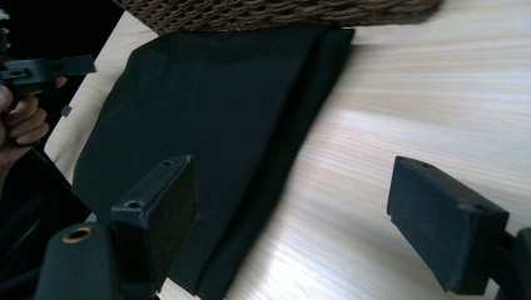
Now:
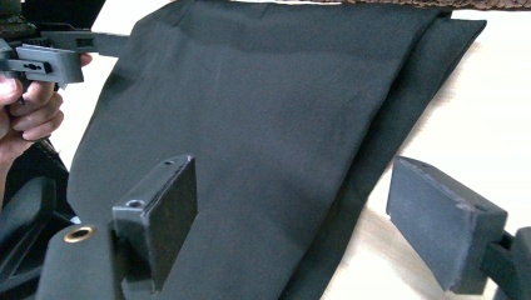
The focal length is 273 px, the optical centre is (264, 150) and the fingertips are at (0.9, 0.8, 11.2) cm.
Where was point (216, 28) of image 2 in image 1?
[194, 50]
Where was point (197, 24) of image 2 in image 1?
[180, 49]
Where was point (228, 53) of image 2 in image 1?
[203, 67]
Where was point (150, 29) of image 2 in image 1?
[144, 55]
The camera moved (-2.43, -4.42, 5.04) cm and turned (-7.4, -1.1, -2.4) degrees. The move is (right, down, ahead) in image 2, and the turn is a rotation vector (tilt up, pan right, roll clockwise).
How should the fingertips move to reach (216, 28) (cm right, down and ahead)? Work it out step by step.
Match in image 1: (194, 50)
Lens distortion: small
Corrected for the turn = (194, 50) rotated by (7.4, 1.1, 2.4) degrees = (201, 5)
Disparity in y = 5 - 28 = -23 px
Pixels from centre = 5 - 150 = -145 px
Depth = (focal length * move down - pixels from centre * move ahead) / disparity = (273 * (-4.42) - (-145) * 5.04) / (-23) = (-1206.66 - (-730.8)) / (-23) = -475.86 / (-23) = 20.7 cm
Right of the camera = (x - centre x) * depth / focal length = (216 - 264) * 20.7 / 273 = -3.6 cm
Down from the camera = (y - centre y) * depth / focal length = (28 - 150) * 20.7 / 273 = -9.3 cm
From the fingertips = (right, down, depth) - fingertips = (-3.6, -9.3, 20.7) - (0.9, 0.8, 11.2) = (-4.5, -10.1, 9.5) cm
Between the fingers? no
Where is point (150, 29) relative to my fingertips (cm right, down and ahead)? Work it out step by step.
Match in image 1: (144, 55)
Lens distortion: small
Corrected for the turn = (144, 55) rotated by (7.4, 1.1, 2.4) degrees = (149, 9)
Disparity in y = 9 - 29 = -20 px
Pixels from centre = 9 - 150 = -141 px
Depth = (focal length * move down - pixels from centre * move ahead) / disparity = (273 * (-4.42) - (-141) * 5.04) / (-20) = (-1206.66 - (-710.64)) / (-20) = -496.02 / (-20) = 24.8 cm
Right of the camera ~ -10.5 cm
Down from the camera ~ -11.2 cm
From the fingertips = (right, down, depth) - fingertips = (-10.5, -11.2, 24.8) - (0.9, 0.8, 11.2) = (-11.4, -12.0, 13.6) cm
Between the fingers? no
